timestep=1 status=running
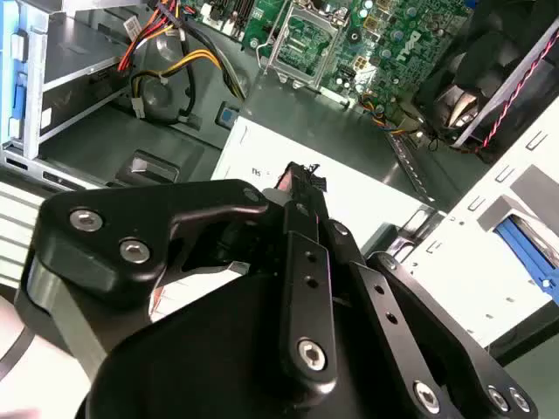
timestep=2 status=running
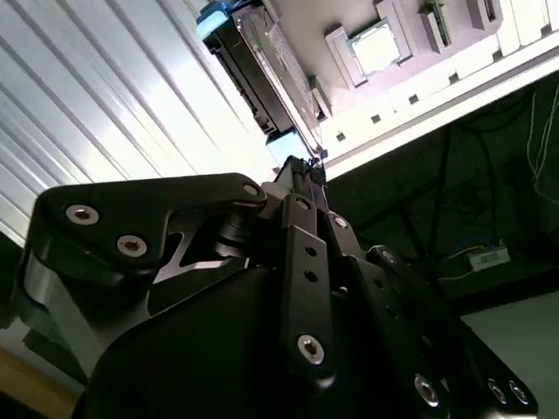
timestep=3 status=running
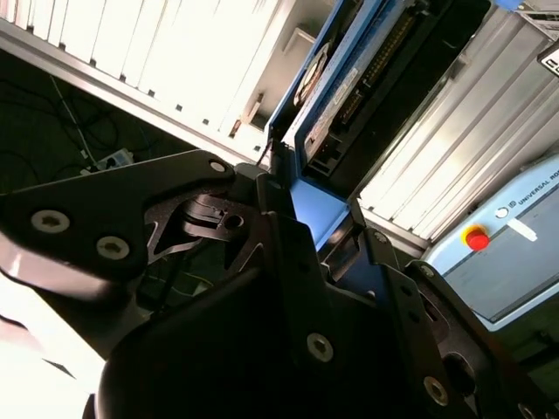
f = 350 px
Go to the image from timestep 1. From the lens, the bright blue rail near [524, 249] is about 12.8 inches away.
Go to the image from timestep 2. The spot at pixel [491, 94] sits 13.0 inches from the camera.
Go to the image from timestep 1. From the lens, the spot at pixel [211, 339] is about 2.6 inches away.
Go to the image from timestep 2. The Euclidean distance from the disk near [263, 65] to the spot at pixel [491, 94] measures 10.2 inches.
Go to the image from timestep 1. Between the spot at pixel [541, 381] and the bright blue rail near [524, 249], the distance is 67.9 inches.
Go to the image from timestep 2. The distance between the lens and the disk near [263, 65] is 7.3 inches.
